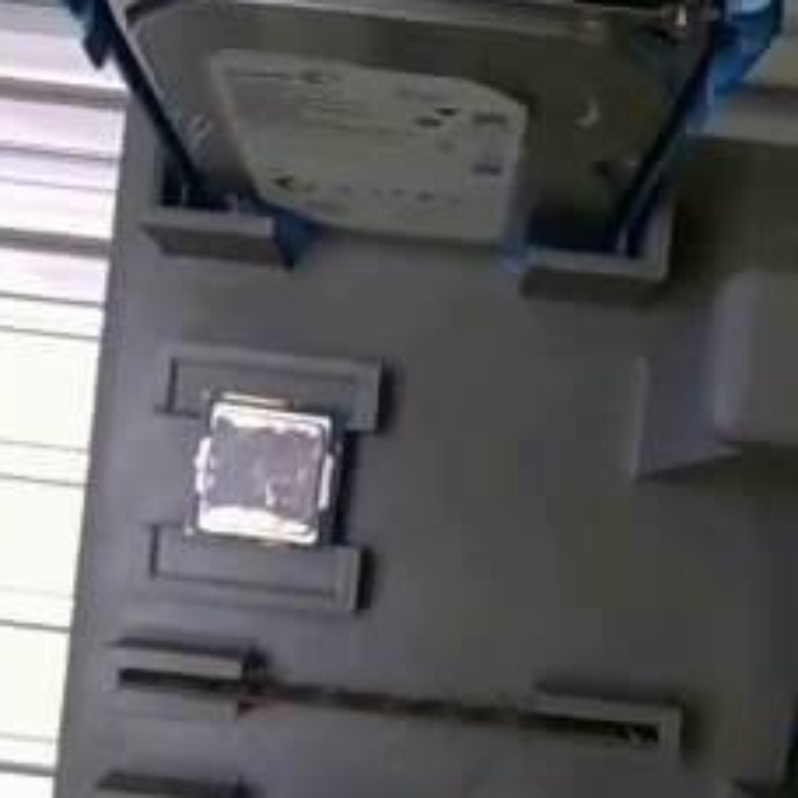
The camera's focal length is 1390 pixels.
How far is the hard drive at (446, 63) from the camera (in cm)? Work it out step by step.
True span ~ 11.1 cm
Endpoints: (74, 15), (720, 99)
Span in the image = sqrt((720 - 74)**2 + (99 - 15)**2) = 651 px
Distance = focal length * true span / span in the image = 1390 * 11.1 / 651 = 23.7 cm
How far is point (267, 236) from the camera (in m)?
0.327
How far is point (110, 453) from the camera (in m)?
0.359
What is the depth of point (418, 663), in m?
0.362
